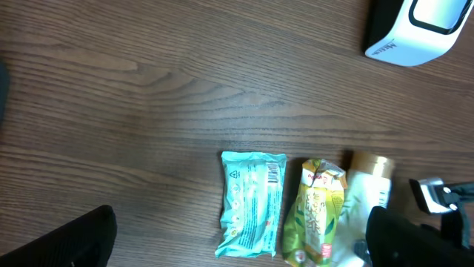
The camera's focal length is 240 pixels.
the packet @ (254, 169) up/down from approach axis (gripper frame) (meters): 0.092 down
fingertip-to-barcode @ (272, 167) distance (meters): 0.205
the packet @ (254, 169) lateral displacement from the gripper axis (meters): 0.019 to the right
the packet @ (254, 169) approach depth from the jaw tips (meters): 0.170
